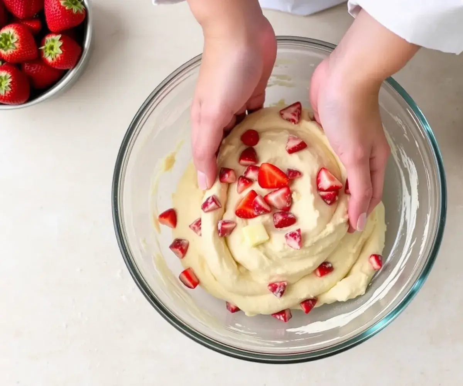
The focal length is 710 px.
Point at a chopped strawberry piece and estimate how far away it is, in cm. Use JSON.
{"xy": [271, 177], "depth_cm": 58.9}
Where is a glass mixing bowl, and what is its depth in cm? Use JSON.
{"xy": [265, 330], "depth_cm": 63.4}
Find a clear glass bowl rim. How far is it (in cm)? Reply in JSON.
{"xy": [229, 348], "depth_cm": 59.9}
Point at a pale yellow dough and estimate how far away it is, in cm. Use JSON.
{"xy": [275, 256], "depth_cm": 59.2}
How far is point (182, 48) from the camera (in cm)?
69.3
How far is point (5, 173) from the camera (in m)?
0.697
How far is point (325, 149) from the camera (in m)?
0.610
